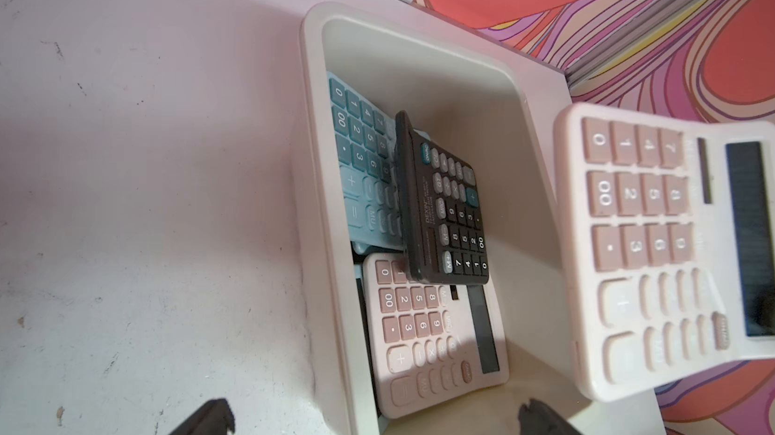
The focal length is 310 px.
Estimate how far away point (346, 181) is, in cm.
21.8
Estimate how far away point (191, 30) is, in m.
0.307
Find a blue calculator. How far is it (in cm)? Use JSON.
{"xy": [366, 129], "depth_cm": 25.0}
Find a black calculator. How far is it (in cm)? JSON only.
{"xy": [437, 180], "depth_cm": 26.6}
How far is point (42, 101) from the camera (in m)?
0.237
